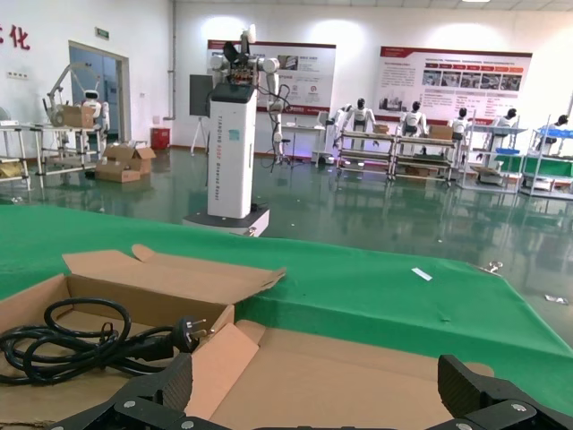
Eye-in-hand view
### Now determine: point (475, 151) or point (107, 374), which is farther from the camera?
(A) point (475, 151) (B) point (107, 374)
(A) point (475, 151)

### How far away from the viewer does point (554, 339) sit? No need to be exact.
0.5 meters

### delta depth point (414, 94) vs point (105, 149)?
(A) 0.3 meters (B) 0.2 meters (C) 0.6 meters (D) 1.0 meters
(D) 1.0 meters

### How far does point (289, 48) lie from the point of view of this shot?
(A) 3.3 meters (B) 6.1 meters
(B) 6.1 meters

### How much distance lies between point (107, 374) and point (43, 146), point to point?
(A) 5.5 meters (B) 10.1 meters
(A) 5.5 meters

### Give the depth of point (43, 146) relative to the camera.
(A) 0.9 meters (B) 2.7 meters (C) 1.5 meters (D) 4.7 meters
(D) 4.7 meters

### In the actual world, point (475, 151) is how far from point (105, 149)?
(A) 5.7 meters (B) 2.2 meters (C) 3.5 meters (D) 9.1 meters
(A) 5.7 meters

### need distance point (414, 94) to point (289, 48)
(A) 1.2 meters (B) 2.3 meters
(B) 2.3 meters

